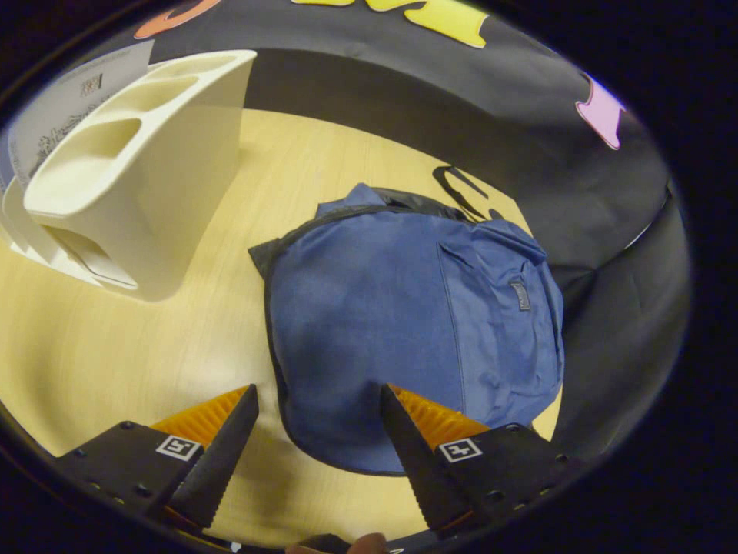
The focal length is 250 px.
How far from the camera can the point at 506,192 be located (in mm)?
565

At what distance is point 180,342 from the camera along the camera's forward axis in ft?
0.587

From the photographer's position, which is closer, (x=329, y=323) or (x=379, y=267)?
(x=329, y=323)

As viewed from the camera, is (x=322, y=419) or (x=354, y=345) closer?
(x=322, y=419)

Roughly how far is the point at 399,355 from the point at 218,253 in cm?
21.5

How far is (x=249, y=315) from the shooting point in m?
0.220

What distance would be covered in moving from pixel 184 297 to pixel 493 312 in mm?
324

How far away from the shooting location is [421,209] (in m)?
0.313

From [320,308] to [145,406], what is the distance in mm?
206

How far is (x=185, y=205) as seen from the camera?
6.43 inches

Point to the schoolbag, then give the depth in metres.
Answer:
[398, 315], 0.223 metres

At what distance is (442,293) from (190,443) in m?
0.240

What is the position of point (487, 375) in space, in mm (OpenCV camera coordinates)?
(121, 102, 213)

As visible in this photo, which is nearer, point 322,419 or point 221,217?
point 322,419

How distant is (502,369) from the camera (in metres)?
0.221

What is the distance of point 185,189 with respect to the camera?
0.496 ft

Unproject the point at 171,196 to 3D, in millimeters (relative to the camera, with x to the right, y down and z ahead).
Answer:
(-134, -71, 131)

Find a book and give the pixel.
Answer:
[75, 108]

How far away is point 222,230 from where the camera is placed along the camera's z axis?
0.249 m
